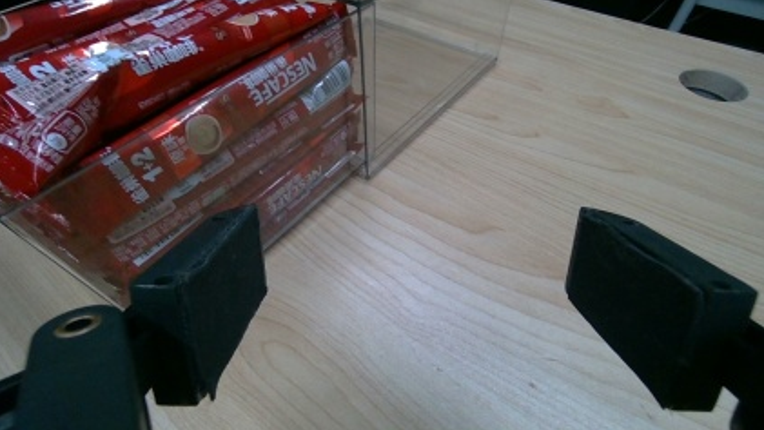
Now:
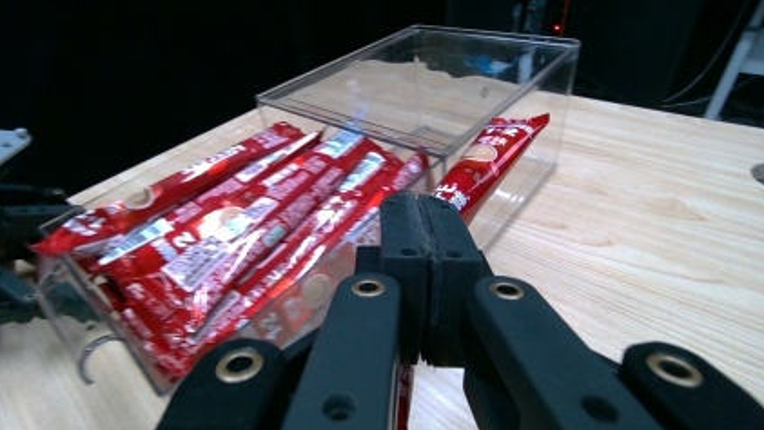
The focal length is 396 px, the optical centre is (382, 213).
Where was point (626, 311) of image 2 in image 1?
[541, 194]
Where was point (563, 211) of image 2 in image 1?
[497, 104]
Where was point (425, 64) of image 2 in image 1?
out of view
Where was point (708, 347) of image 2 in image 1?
hidden
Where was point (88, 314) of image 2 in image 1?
out of view
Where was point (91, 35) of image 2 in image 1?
out of view
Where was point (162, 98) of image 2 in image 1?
out of view
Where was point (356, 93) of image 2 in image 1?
out of view
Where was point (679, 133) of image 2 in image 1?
[622, 37]
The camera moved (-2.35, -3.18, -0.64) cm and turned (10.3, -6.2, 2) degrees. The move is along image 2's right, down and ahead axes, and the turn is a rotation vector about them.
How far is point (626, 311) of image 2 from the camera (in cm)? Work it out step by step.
Same point in image 1: (541, 194)
Lens distortion: small
With the camera's turn undone = (541, 194) rotated by (-10.3, 6.2, -2) degrees = (595, 260)
Parallax in y = 260 - 311 = -51 px
Pixels from centre = 260 - 213 = 47 px
Depth = (focal length * move down - pixels from centre * move ahead) / parallax = (396 * (-3.18) - 47 * (-0.64)) / (-51) = (-1259.28 - (-30.08)) / (-51) = -1229.2 / (-51) = 24.1 cm
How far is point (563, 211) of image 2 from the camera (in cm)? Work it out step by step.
Same point in image 1: (497, 104)
Lens distortion: small
With the camera's turn undone = (497, 104) rotated by (-10.3, 6.2, -2) degrees = (538, 171)
Parallax in y = 171 - 211 = -40 px
Pixels from centre = 171 - 213 = -42 px
Depth = (focal length * move down - pixels from centre * move ahead) / parallax = (396 * (-3.18) - (-42) * (-0.64)) / (-40) = (-1259.28 - 26.88) / (-40) = -1286.16 / (-40) = 32.2 cm
